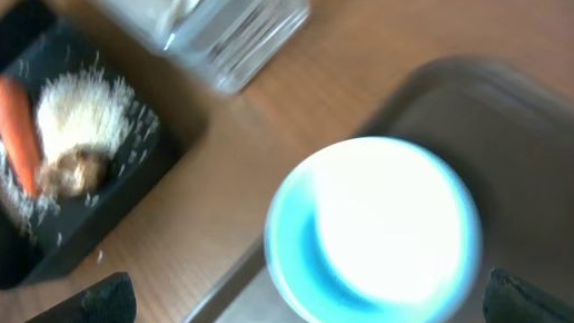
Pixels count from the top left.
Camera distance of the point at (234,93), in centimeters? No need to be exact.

I'd estimate 33 cm.

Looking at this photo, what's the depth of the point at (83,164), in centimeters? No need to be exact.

Around 33 cm.

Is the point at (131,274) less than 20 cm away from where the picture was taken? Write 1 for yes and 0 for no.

0

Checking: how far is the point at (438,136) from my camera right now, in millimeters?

That's 265 mm.

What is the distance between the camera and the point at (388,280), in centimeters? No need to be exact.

I'd say 24 cm.

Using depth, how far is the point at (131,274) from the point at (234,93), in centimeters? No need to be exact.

Estimated: 18 cm.

